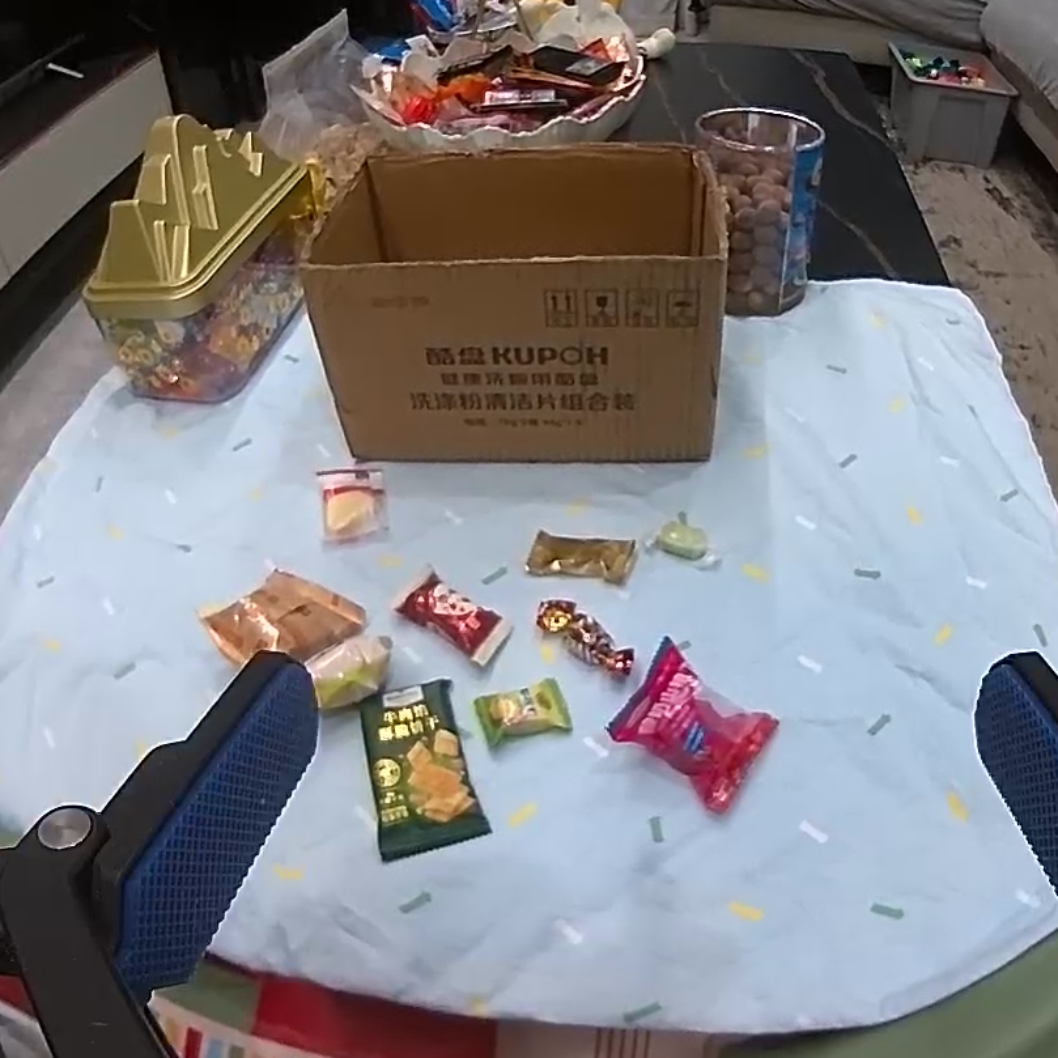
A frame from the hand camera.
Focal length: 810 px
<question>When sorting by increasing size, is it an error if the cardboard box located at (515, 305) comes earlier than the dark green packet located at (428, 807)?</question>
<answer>Yes</answer>
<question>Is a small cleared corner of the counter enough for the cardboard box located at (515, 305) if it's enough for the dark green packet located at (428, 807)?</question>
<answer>No</answer>
